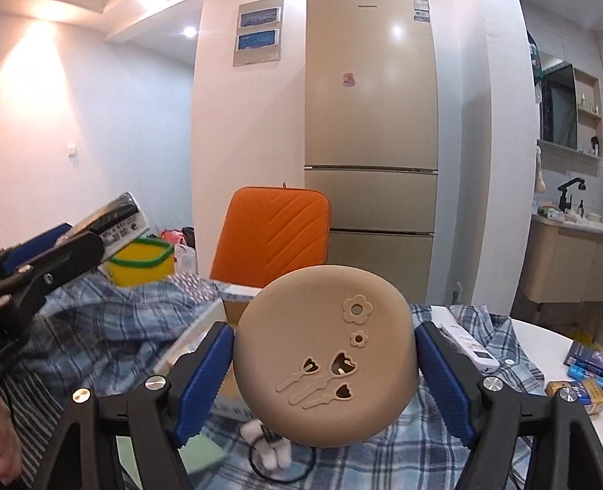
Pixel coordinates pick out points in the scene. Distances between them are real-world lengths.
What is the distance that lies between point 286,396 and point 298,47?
1.779 meters

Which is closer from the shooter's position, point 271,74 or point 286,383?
point 286,383

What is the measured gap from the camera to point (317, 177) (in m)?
1.074

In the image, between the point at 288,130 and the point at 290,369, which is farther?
the point at 288,130

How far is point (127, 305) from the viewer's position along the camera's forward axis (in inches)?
13.11

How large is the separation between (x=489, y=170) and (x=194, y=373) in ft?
4.086

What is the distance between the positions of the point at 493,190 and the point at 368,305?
1173 mm

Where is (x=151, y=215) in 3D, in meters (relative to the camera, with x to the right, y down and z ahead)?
(-1.725, -0.338, 2.933)

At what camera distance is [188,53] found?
2544 mm

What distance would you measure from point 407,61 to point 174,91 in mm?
2980

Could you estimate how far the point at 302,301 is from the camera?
0.365 feet

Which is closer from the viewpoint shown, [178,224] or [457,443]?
[457,443]

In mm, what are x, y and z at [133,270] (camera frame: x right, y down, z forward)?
(-303, 45, 447)

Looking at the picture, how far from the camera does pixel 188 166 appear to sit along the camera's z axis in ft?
10.825

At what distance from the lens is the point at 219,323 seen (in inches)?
4.31

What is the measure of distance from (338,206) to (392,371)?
3.328 ft

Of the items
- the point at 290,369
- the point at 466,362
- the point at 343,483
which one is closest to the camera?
the point at 466,362

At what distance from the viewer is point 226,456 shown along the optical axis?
0.195 m

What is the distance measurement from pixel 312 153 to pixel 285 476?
1029 mm

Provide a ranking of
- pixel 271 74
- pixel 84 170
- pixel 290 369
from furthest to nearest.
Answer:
pixel 84 170 > pixel 271 74 > pixel 290 369

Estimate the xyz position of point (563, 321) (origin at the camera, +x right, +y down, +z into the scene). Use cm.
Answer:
(183.7, 54.5, 131.5)

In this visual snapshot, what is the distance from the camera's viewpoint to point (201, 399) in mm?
78

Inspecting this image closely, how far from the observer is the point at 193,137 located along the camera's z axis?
170.4cm
